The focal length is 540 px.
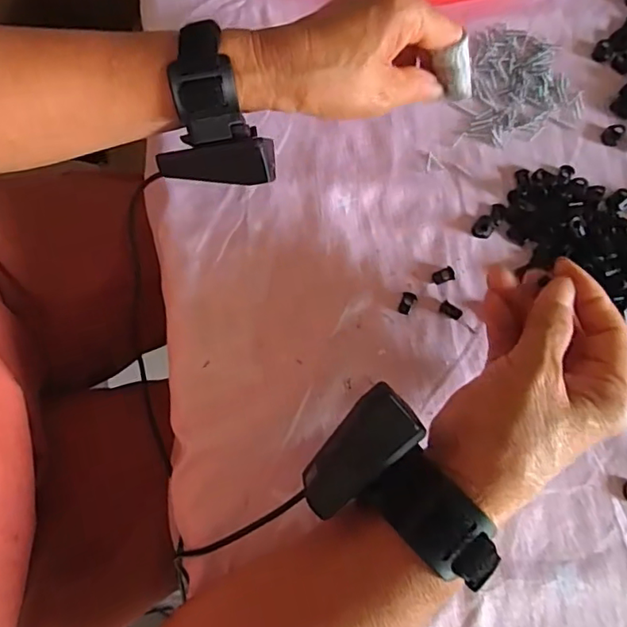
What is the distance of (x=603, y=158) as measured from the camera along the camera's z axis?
1.300ft

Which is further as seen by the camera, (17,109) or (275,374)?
(275,374)

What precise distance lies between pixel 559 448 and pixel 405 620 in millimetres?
107

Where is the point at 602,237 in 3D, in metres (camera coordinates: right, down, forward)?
(0.188, -0.050, 0.367)

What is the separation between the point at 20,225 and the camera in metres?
0.416

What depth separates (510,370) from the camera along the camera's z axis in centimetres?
27.8

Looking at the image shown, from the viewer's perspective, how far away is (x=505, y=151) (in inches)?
15.41

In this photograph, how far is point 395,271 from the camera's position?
366 mm

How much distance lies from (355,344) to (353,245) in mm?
69

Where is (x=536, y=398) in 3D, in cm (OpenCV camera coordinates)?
(10.4, 3.9, 26.8)

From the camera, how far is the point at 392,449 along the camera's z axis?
27.8cm

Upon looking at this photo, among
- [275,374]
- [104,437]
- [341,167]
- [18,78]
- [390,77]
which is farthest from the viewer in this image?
[104,437]

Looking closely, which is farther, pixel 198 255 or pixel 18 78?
pixel 198 255

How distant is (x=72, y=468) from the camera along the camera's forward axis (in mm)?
410

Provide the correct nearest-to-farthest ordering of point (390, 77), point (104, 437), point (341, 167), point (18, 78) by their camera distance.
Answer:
point (18, 78)
point (390, 77)
point (341, 167)
point (104, 437)

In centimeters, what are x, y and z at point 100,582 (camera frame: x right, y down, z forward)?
(-14.5, 18.2, 36.5)

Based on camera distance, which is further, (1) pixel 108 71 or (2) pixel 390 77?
(2) pixel 390 77

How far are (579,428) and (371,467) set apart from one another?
0.329 ft

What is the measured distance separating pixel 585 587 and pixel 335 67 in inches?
12.77

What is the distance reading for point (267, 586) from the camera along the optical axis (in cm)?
28.1

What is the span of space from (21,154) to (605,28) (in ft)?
1.419

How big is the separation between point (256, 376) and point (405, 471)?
10.8 centimetres

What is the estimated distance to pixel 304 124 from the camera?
1.255 ft
